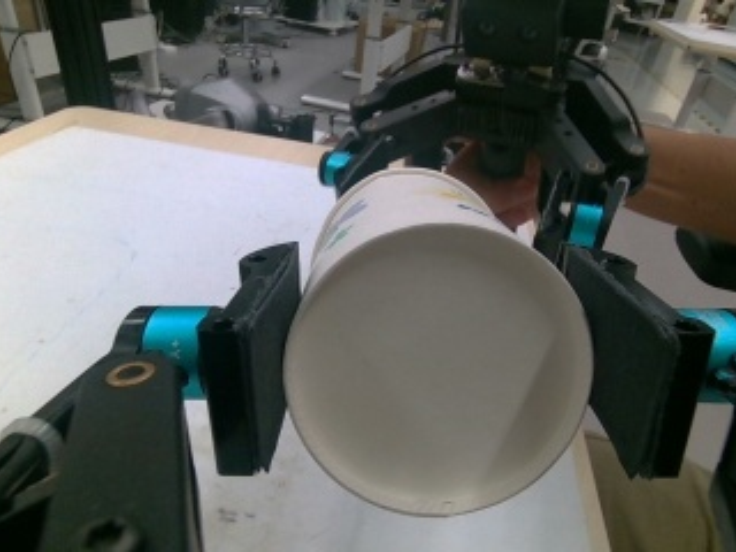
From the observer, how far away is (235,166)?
20.34 inches

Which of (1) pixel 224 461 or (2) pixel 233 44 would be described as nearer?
(1) pixel 224 461

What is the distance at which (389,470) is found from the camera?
0.086 meters

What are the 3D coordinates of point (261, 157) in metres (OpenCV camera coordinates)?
(-0.124, -0.138, 0.582)

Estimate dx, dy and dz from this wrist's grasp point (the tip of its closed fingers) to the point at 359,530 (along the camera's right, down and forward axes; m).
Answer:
(-0.018, 0.105, 0.106)

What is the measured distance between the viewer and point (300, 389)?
85 mm

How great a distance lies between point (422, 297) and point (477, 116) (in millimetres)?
168

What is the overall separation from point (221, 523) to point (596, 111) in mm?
237

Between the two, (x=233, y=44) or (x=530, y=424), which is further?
(x=233, y=44)

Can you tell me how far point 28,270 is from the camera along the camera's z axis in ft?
1.121

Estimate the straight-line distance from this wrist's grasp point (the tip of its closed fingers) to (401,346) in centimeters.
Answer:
3.0

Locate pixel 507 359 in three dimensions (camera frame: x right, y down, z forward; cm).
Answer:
(2.4, 1.4, 8.4)

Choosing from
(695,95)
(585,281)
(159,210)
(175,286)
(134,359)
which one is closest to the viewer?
(134,359)

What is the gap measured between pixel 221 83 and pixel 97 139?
162.1 centimetres

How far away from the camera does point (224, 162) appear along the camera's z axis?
524mm

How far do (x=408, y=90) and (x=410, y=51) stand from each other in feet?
11.074

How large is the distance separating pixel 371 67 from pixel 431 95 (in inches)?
100.45

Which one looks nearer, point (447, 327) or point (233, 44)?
point (447, 327)

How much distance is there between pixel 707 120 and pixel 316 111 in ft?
8.381

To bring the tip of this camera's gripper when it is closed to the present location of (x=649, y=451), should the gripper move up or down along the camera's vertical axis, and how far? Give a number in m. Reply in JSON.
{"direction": "down", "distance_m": 0.021}

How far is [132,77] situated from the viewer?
8.467ft

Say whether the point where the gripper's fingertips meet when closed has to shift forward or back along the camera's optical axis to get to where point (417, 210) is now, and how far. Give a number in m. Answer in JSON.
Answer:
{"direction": "back", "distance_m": 0.023}

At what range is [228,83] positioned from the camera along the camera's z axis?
2012mm

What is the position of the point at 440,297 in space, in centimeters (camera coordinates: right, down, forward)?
(1.2, 0.4, 8.2)

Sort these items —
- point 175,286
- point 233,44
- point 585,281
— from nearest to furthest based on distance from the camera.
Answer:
point 585,281 < point 175,286 < point 233,44

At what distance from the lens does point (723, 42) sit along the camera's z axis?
94.10 inches

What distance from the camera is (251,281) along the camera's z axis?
8.8cm
